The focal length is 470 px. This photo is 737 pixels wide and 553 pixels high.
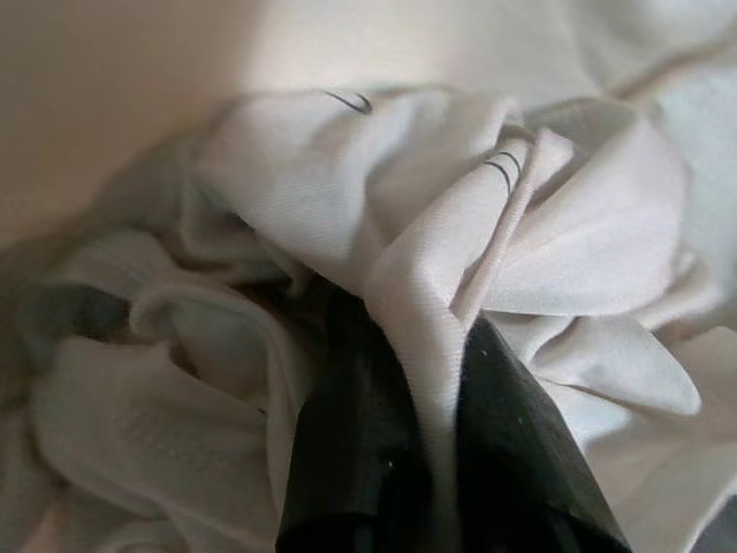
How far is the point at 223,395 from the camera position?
2.86 inches

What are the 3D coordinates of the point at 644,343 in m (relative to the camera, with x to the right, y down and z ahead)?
(0.061, 0.016, 0.103)

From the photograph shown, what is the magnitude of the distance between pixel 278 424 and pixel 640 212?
8.8 cm

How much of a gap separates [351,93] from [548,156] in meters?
0.043

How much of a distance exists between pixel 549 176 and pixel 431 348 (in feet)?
0.157

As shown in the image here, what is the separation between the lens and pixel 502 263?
0.268 feet

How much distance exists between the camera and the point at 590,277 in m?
0.093

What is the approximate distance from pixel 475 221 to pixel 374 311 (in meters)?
0.025

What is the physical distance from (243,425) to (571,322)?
6.6cm

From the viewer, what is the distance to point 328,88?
0.097 meters

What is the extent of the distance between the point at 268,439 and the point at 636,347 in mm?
79

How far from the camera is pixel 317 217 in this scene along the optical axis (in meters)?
0.081

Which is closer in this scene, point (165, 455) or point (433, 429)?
point (433, 429)

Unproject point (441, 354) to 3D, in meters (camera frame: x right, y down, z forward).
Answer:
(0.010, 0.011, 0.063)

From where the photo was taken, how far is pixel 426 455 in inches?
2.29

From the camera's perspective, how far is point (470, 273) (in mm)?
85

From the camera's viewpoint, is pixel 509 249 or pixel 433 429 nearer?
pixel 433 429

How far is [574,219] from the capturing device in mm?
91

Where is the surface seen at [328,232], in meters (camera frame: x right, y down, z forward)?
(-0.007, -0.007, 0.082)

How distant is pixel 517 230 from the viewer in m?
0.080

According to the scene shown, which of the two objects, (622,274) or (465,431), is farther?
(622,274)
